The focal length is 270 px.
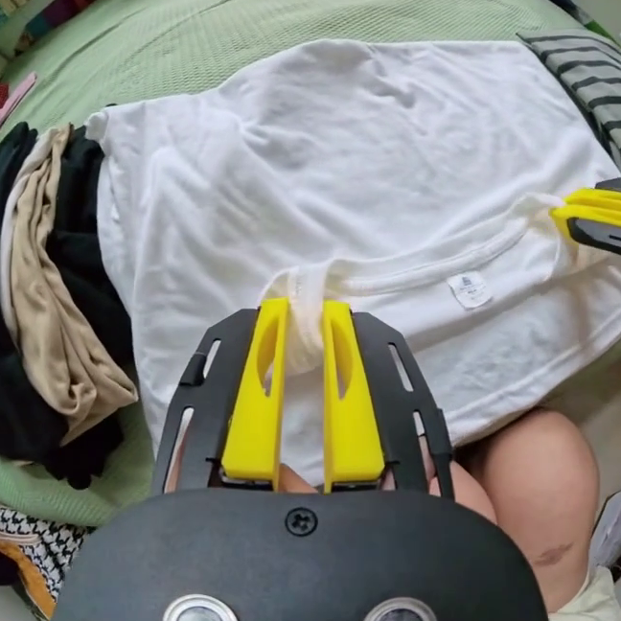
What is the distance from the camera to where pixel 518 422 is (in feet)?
0.666

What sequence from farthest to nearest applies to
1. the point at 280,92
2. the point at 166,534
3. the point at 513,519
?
the point at 280,92, the point at 513,519, the point at 166,534

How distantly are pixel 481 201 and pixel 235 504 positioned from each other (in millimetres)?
280

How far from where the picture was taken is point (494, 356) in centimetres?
19.7

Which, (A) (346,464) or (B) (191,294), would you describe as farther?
(B) (191,294)

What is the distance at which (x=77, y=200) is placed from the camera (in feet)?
0.616

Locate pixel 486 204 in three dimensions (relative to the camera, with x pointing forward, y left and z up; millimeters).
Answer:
(211, -164, 100)

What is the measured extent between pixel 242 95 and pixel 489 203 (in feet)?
0.888

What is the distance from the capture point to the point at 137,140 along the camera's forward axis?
0.680 feet

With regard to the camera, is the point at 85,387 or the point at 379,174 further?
the point at 379,174

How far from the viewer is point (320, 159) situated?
221 mm

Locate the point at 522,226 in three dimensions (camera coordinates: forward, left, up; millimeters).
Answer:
(204, -203, 82)

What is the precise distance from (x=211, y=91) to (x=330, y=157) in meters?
0.160

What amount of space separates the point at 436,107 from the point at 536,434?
0.345m

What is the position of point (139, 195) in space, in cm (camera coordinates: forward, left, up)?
(19.8, 15.0, 10.2)

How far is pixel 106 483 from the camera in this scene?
0.213m

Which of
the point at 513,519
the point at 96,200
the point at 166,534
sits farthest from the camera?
the point at 96,200

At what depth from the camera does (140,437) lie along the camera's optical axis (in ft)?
0.709

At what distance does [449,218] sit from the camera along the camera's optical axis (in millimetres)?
212

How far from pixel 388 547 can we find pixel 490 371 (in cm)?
21.0

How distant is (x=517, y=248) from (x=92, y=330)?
375 millimetres

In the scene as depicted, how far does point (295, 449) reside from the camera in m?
0.212

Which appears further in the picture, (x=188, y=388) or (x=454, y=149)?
(x=454, y=149)
